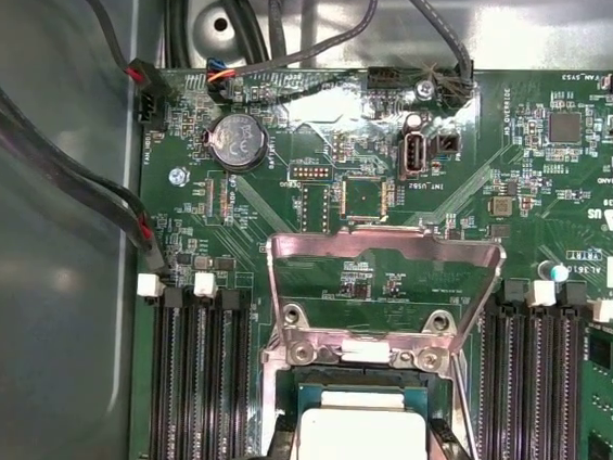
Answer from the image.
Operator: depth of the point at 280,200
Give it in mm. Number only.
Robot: 163
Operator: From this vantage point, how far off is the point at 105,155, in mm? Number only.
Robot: 156
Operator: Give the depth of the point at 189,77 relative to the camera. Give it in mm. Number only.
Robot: 161
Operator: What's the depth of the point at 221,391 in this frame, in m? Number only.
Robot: 0.164
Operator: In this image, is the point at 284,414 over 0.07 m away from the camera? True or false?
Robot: true
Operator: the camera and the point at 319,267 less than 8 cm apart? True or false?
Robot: false
